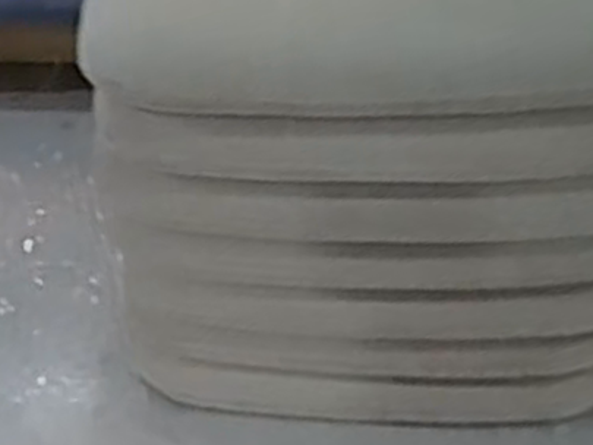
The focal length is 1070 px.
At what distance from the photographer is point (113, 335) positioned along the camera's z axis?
107.5 centimetres

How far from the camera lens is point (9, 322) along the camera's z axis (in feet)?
3.541

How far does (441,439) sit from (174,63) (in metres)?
0.457

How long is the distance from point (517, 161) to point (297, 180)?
0.532 ft

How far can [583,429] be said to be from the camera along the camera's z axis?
1011 mm

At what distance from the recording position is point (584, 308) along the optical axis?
3.123ft

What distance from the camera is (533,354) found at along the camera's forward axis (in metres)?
0.988

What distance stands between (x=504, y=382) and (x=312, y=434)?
18.0 centimetres

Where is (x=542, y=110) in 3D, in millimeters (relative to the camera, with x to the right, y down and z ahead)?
(164, -76, 735)

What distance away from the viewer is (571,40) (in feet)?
2.294

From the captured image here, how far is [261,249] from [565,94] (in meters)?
0.298

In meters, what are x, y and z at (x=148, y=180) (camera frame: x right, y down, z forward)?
(-0.114, -0.032, 0.810)

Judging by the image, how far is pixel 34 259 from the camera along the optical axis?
3.727ft

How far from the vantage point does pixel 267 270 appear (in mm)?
925

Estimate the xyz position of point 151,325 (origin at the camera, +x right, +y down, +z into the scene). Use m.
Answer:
(-0.131, 0.093, 0.958)

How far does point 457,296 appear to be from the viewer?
944 millimetres

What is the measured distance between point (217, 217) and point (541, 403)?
362mm

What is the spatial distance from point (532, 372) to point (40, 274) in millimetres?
506
